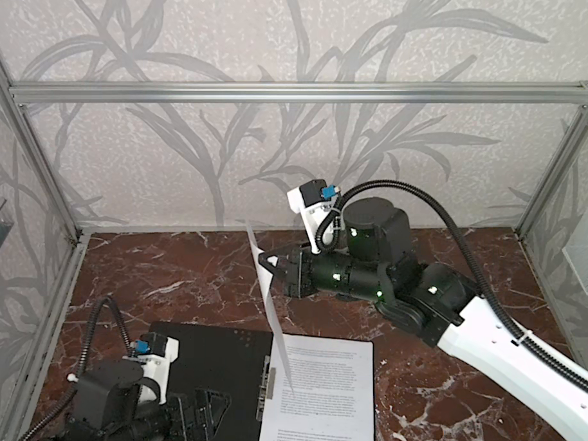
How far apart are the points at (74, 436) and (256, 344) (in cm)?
53.0
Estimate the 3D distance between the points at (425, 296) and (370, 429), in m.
0.480
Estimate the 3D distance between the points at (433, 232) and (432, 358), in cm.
38.3
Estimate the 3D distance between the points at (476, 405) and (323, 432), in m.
0.311
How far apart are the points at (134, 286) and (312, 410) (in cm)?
51.6
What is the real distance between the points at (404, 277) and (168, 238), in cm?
81.4
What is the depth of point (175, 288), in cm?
112.4
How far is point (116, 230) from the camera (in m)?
1.254
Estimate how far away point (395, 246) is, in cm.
50.5
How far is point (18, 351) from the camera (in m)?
1.036
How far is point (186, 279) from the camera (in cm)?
113.9
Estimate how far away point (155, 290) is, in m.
1.123
